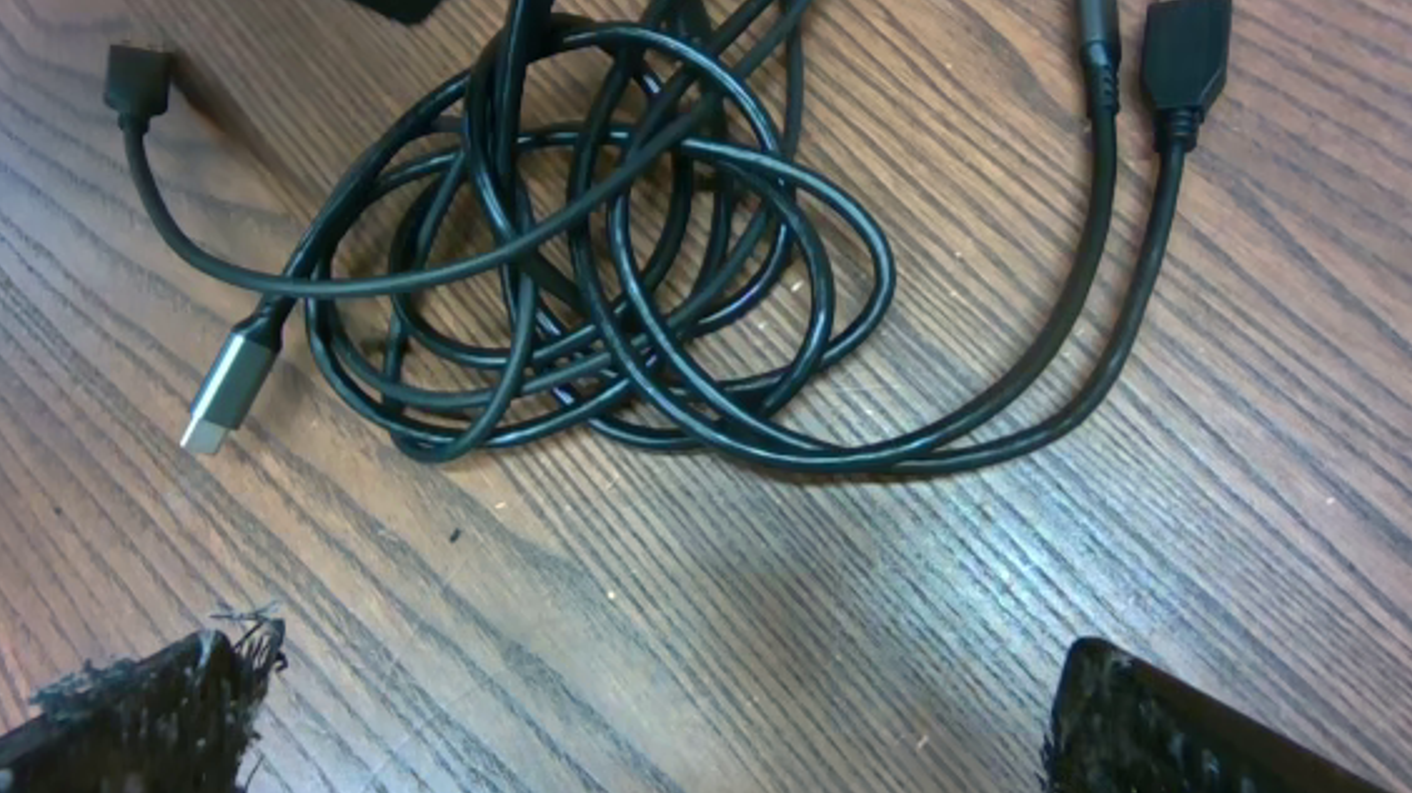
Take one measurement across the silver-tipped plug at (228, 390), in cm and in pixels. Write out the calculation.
True span ~ 3.0 cm
Opposite edges: (196, 451), (254, 343)
Span in pixels = sqrt((254 - 196)**2 + (451 - 343)**2) = 123 px
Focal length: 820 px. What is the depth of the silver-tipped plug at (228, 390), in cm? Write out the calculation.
Distance = focal length * true span / span in pixels = 820 * 3.0 / 123 = 20.0 cm
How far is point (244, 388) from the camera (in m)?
0.188
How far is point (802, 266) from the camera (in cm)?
18.7
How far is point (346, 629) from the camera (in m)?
0.184
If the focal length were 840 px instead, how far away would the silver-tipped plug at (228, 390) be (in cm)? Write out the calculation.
Distance = focal length * true span / span in pixels = 840 * 3.0 / 123 = 20.5 cm
